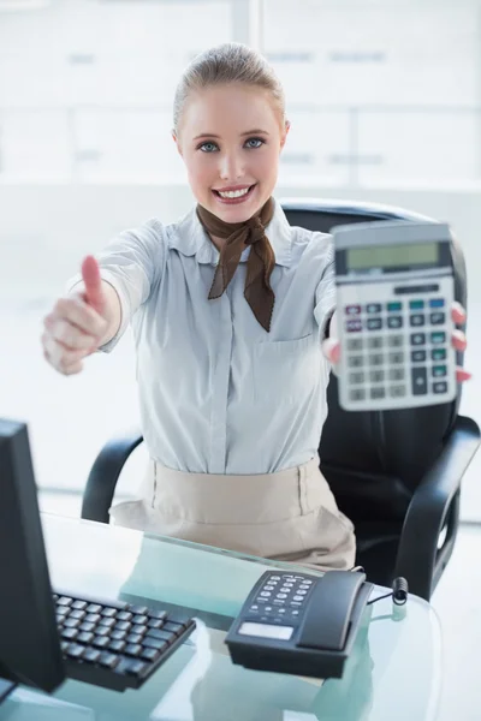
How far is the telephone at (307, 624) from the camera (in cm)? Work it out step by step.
Edge pixels: (232, 624), (358, 624)
Physical span across the line of sight: about 14.1 cm
Span in the image = 358 - 232 = 126 px
Focal length: about 1450 px
Distance = focal length * physical span / span in the image = 1450 * 14.1 / 126 = 162.3 cm
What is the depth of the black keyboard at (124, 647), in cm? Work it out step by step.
Edge pixels: (54, 605), (195, 627)
Physical span across the line of sight: about 15.8 cm
Span in the image = sqrt((195 - 54)^2 + (627 - 605)^2) = 143 px
Distance = focal length * physical span / span in the image = 1450 * 15.8 / 143 = 160.2 cm
